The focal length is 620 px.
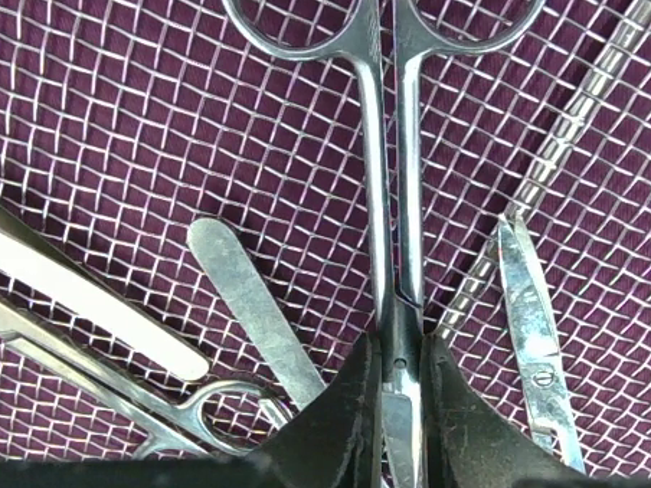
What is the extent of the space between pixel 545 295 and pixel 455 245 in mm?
25

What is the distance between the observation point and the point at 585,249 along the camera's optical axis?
0.434 ft

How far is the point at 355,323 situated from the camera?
152mm

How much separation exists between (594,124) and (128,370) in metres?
0.129

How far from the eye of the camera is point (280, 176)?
0.442ft

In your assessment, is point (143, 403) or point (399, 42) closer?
point (399, 42)

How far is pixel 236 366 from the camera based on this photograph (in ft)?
0.535

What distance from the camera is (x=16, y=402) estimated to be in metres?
0.179

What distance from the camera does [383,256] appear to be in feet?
0.422

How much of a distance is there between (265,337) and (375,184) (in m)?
0.051

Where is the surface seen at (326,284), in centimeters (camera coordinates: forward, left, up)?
(14.7, -0.1, -1.0)

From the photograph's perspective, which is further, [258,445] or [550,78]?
[550,78]

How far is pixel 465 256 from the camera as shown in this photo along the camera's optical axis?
138mm

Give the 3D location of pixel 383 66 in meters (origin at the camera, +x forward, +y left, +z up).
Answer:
(0.120, -0.012, 0.034)

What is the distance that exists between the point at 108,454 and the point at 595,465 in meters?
0.155

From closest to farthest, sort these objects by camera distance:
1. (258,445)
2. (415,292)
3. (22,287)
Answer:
(258,445) → (415,292) → (22,287)

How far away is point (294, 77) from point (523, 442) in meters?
0.080

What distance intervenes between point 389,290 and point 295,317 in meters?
0.032

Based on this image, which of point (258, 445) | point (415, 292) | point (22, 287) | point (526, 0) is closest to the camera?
point (258, 445)

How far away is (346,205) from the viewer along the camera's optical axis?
0.136 metres

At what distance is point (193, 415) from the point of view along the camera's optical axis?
17.0cm

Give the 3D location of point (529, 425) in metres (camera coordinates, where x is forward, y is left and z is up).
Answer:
(0.085, -0.029, -0.026)

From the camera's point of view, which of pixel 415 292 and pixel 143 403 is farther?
pixel 143 403
